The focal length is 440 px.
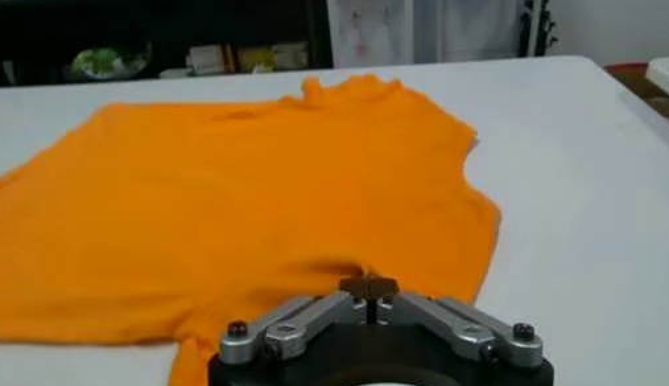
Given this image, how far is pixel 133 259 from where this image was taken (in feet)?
1.205

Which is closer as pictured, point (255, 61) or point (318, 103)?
point (318, 103)

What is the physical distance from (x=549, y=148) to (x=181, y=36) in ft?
6.201

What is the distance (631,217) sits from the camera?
35.0 centimetres

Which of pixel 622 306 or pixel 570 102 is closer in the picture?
pixel 622 306

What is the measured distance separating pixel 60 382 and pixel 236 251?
14.4cm

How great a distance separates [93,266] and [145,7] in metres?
1.888

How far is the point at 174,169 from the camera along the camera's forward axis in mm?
493

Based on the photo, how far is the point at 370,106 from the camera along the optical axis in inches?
23.15

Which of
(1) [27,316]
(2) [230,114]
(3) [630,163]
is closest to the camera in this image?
(1) [27,316]

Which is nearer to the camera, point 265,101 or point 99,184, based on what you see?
point 99,184

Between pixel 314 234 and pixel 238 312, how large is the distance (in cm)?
9.6

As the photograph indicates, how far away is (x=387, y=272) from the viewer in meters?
0.323

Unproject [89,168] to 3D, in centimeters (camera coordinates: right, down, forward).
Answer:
(-29.0, -2.9, 51.5)

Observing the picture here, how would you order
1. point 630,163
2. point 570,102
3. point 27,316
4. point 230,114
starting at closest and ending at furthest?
point 27,316 < point 630,163 < point 570,102 < point 230,114

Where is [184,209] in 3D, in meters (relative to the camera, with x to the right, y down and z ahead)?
(-0.145, 0.016, 0.421)

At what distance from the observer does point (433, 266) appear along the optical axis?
0.325 meters

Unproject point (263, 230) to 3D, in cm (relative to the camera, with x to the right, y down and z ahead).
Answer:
(-6.2, 3.3, 38.2)

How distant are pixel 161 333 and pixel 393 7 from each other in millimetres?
1438

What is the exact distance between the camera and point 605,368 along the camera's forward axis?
0.248 m

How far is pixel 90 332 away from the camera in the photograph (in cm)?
30.8

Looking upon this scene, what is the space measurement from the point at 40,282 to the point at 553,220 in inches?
16.81

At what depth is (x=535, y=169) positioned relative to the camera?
1.391ft
